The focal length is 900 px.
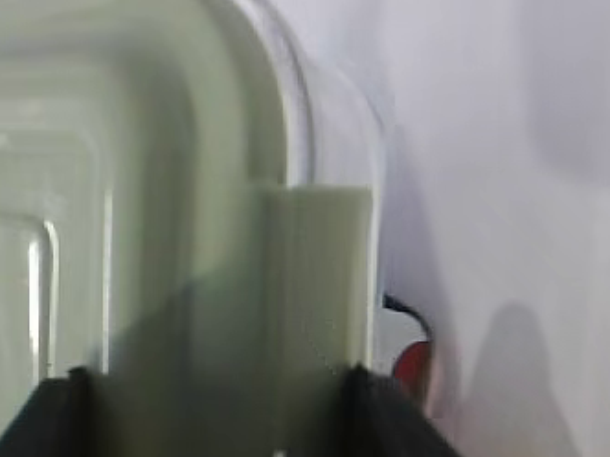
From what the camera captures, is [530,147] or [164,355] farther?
[530,147]

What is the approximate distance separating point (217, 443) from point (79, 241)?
3.2 cm

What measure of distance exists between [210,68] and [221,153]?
1.0 cm

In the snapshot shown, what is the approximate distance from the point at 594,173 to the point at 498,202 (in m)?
0.04

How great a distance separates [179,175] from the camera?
0.10 m

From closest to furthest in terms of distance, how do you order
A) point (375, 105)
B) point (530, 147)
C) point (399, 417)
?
point (399, 417) → point (530, 147) → point (375, 105)

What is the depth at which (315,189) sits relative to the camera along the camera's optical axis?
0.346 ft

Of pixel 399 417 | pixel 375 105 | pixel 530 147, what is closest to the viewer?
pixel 399 417

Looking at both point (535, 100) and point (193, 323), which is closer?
point (193, 323)

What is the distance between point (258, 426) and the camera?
0.10 meters

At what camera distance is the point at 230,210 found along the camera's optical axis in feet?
0.33

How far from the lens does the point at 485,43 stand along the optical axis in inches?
14.23

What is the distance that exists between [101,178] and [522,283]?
24.1 cm

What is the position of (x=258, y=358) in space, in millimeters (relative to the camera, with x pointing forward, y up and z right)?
(101, -15, -5)

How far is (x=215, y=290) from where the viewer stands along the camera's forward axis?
4.04 inches

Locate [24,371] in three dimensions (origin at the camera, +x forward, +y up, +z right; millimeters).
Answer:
(124, -20, -39)

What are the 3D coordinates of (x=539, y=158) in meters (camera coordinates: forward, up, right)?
(0.329, 0.025, 0.082)

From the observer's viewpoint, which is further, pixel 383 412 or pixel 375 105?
pixel 375 105

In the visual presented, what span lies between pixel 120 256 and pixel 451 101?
28.4 cm

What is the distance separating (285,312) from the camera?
0.335 ft

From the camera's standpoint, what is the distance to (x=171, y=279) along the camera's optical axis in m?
0.10

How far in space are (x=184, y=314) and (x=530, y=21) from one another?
274mm

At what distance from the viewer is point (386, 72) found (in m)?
0.41
